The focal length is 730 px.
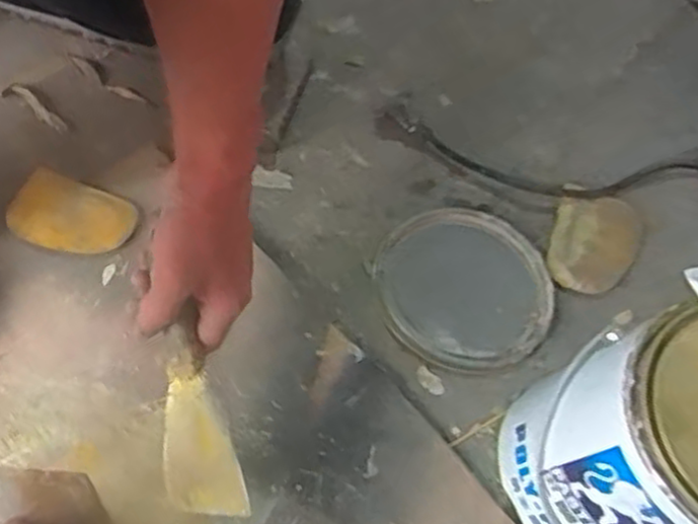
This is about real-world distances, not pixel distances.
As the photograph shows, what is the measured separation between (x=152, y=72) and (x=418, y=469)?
41.2cm

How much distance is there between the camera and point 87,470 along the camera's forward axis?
479 millimetres

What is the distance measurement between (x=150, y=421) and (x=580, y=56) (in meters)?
0.547

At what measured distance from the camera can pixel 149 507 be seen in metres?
0.481

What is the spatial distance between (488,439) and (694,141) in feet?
1.195

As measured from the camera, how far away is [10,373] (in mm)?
493

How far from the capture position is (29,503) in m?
0.457

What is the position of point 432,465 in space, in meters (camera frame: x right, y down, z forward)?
(0.055, 0.150, 0.552)

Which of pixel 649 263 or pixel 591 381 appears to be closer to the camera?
pixel 591 381

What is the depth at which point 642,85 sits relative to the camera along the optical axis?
79.1 cm

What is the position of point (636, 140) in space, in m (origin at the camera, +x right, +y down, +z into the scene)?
(0.243, -0.105, 0.754)

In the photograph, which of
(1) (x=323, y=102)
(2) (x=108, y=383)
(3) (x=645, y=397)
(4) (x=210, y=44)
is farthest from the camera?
(1) (x=323, y=102)

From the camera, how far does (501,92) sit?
2.464ft

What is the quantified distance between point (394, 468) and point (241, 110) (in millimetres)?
290

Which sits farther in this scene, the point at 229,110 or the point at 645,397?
the point at 645,397

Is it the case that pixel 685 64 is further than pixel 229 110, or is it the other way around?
pixel 685 64

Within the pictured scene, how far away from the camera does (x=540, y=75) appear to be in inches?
30.18

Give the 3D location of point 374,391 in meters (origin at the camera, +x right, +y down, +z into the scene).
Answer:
(0.014, 0.099, 0.565)

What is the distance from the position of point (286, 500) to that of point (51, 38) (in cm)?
45.6

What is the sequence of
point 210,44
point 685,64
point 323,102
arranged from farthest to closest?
point 685,64 → point 323,102 → point 210,44

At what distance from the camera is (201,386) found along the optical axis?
0.454 metres

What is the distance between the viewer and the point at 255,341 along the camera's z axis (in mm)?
553

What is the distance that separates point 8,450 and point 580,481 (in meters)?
0.377
